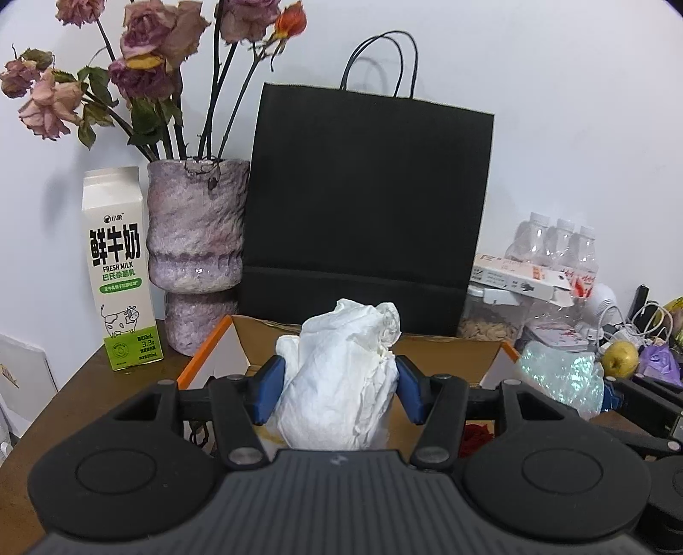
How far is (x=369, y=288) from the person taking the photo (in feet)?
1.13

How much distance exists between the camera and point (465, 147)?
29.0 centimetres

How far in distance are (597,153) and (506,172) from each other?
22.6 centimetres

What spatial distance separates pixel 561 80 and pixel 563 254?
0.999 ft

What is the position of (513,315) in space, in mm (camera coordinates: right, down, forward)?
(231, 40, 377)

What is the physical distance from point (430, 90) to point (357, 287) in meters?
0.30

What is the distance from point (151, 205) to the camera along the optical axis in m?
0.30

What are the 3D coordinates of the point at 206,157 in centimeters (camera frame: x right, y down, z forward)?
(-13.8, -13.2, 29.0)

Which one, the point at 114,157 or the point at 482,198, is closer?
the point at 482,198

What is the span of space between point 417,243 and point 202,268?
232 millimetres

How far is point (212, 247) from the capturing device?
32.0 centimetres

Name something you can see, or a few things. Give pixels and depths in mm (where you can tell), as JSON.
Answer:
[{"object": "tall black paper bag", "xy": [367, 205], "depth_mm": 319}, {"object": "shiny plastic wrapper", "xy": [564, 376]}, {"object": "crumpled white tissue wad", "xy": [342, 376], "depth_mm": 126}, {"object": "yellow-green apple", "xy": [619, 359]}, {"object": "milk carton", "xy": [122, 269], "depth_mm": 287}, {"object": "open cardboard box", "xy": [448, 354], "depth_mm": 349}]

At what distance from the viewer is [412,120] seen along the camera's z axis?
0.948ft

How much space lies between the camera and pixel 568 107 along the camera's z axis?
0.37 metres

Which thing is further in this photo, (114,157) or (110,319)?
(114,157)

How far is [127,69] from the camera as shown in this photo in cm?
17.2

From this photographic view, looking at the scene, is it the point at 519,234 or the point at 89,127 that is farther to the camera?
the point at 519,234

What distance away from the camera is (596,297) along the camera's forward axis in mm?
435
